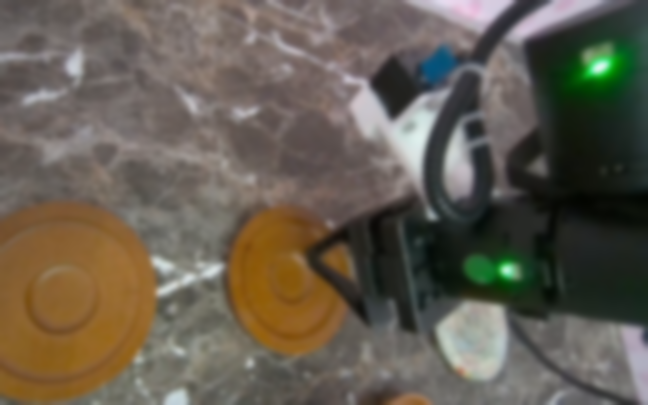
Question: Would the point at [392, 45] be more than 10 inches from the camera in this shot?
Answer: yes

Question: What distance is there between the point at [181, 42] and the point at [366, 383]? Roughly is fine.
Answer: approximately 12 inches

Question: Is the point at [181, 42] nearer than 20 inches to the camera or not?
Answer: yes

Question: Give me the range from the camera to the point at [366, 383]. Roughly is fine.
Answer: approximately 12 inches

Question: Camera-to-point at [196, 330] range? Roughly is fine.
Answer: approximately 9 inches

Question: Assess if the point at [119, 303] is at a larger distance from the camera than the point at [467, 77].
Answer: yes

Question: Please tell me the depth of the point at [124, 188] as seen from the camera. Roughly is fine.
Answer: approximately 9 inches

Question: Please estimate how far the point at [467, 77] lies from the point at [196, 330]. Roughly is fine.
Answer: approximately 8 inches

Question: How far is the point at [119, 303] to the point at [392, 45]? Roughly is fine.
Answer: approximately 15 inches

